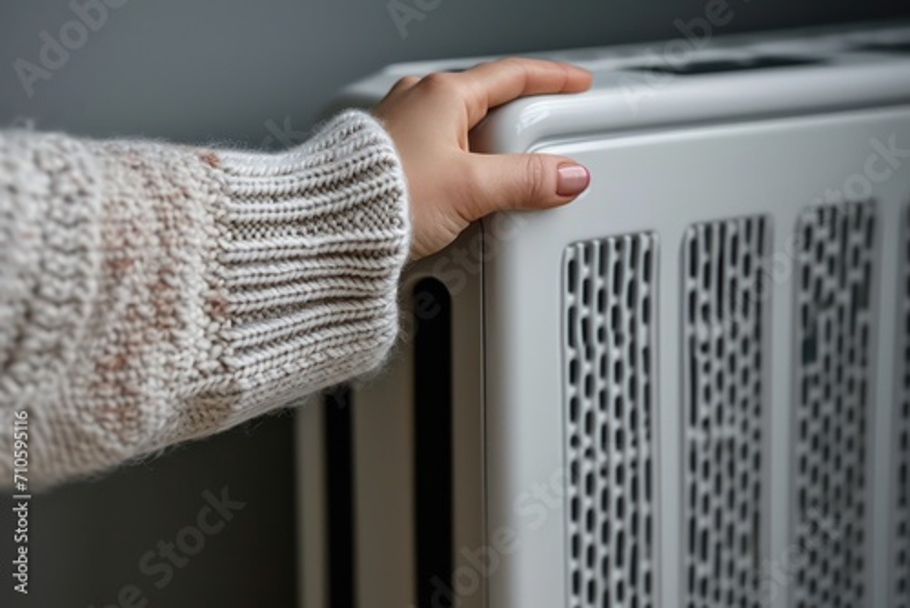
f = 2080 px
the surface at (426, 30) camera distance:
45.2 in
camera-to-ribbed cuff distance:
35.5 in
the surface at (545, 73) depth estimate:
37.5 in
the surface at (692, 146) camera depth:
38.2 in
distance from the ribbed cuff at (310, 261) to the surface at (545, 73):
5.7 in
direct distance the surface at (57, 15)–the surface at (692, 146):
12.7 in
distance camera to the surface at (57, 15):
40.8 in
